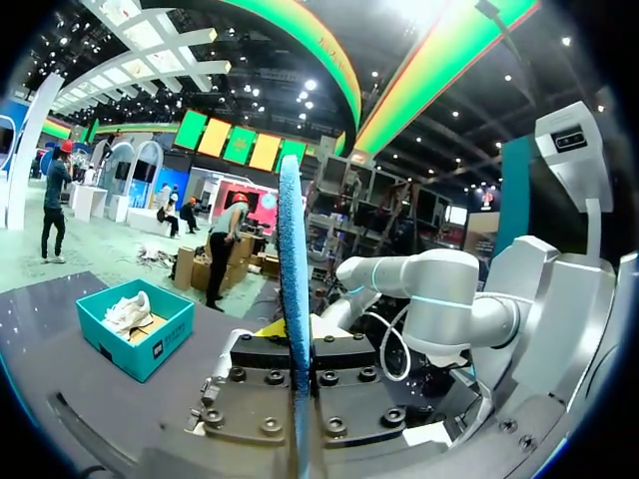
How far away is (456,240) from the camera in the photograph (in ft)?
18.774

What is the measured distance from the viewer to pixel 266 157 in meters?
6.675

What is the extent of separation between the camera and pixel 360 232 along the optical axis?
2.324 m

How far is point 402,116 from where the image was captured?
403.0 cm

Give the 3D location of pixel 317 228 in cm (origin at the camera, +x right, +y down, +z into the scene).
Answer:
(5.5, -12.5, 244.9)

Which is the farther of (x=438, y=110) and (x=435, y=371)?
(x=438, y=110)

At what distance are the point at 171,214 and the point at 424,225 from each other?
5247 mm

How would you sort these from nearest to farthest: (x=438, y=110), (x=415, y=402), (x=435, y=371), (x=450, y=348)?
(x=450, y=348) → (x=415, y=402) → (x=435, y=371) → (x=438, y=110)

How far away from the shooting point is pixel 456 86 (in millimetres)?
2914

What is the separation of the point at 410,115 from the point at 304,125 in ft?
12.877

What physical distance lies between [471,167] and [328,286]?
6652 millimetres

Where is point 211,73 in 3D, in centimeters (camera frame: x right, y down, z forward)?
(-266.6, -437.2, 381.2)

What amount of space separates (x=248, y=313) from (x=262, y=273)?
1.815m

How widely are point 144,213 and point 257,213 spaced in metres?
3.475

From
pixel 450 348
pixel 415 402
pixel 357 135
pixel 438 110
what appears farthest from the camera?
pixel 357 135

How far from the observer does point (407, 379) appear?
5.512ft

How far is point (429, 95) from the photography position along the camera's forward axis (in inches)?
117.67

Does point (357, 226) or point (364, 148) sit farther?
point (364, 148)

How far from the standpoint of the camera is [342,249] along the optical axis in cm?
240.3

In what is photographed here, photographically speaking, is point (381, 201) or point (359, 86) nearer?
point (381, 201)

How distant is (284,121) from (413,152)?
15.222ft

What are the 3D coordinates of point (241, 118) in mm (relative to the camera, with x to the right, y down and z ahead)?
(-2547, -4325, 6397)

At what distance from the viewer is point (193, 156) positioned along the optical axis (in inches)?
246.25
